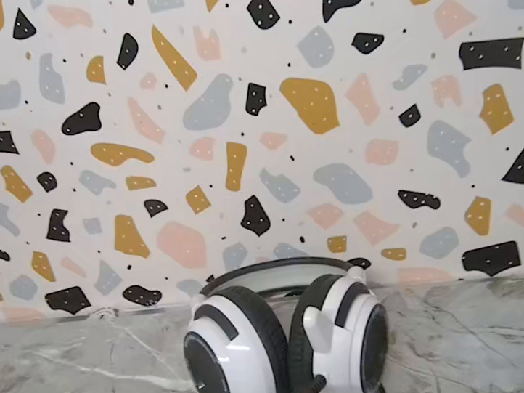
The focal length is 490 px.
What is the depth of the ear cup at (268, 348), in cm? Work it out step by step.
Physical size ~ 8.2 cm
Edge pixels: (237, 286), (289, 389)
Size in pixels = sqrt((289 - 237)**2 + (389 - 286)**2) = 115 px
Distance = focal length * physical size / size in pixels = 490 * 8.2 / 115 = 34.9 cm
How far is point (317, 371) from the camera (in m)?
0.340
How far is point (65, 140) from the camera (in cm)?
51.2
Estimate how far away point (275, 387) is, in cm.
35.2
